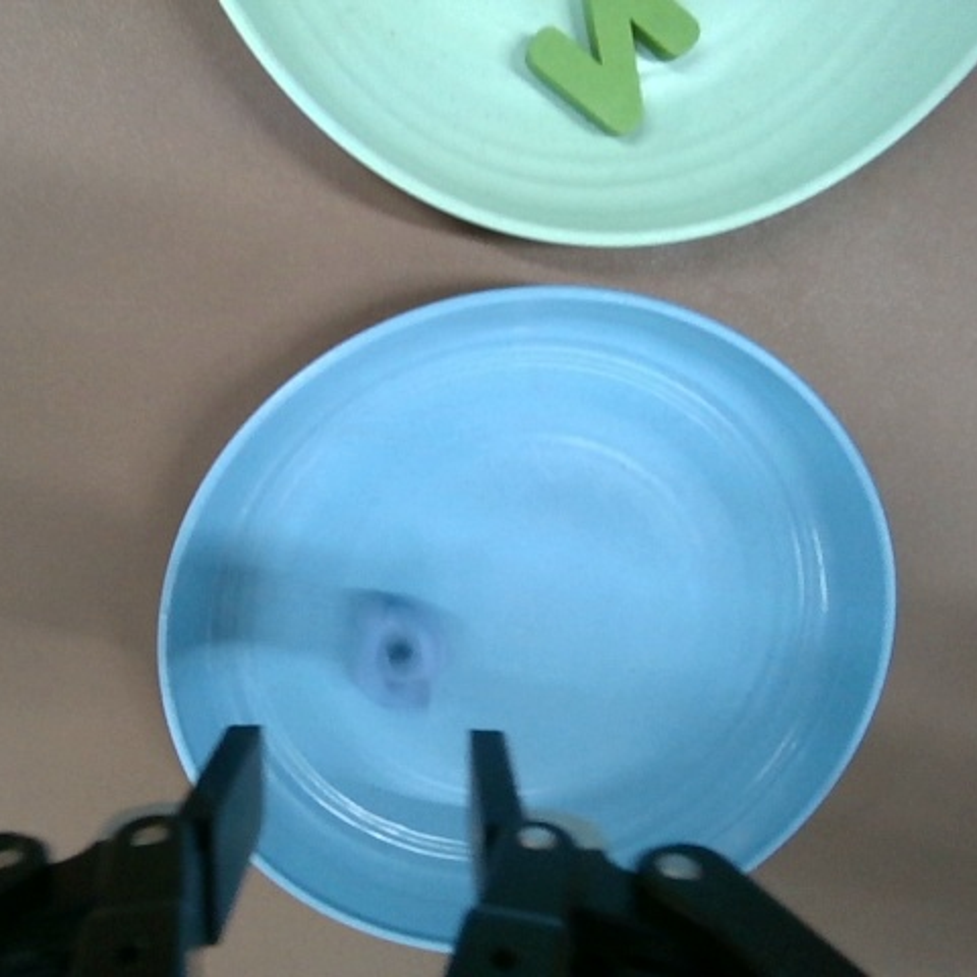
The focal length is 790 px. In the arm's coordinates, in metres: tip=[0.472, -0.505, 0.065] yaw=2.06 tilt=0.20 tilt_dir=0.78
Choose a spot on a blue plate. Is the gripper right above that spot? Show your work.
Blue plate: at (672, 609)
Spot straight below the gripper: (363, 653)
Offset right in the image ≈ 0.091 m
Offset up in the image ≈ 0.008 m
Image right, in the arm's axes = (cos(yaw), sin(yaw)) = (cos(2.06), sin(2.06)) = (-0.470, 0.883)
Image up, in the arm's axes = (-sin(yaw), cos(yaw)) = (-0.883, -0.470)
Move = offset right × image right + offset up × image up = 0.091 × (-0.470, 0.883) + 0.008 × (-0.883, -0.470) = (-0.050, 0.077) m
Target = tip + move = (0.472, -0.505) + (-0.050, 0.077) = (0.422, -0.428) m
Distance to move = √((-0.050)² + 0.077²) = 0.092 m
Lined up (within 0.02 m)? 0.092 ≥ 0.02, so no
